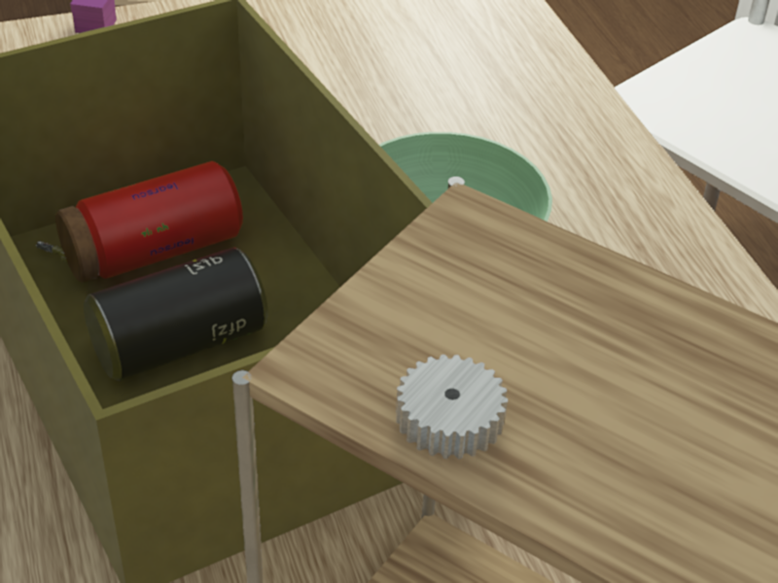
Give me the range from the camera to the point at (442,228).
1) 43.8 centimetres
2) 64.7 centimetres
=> 2) 64.7 centimetres
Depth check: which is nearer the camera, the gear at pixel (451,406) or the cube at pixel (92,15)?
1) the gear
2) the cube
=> 1) the gear
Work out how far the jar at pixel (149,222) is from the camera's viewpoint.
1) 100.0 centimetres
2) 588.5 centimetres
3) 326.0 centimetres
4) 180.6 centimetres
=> 1) 100.0 centimetres
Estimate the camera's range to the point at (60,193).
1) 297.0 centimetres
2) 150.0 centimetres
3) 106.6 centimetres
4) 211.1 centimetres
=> 3) 106.6 centimetres
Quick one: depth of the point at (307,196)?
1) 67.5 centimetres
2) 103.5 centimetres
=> 2) 103.5 centimetres
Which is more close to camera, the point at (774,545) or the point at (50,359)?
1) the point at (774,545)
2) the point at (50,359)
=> 1) the point at (774,545)
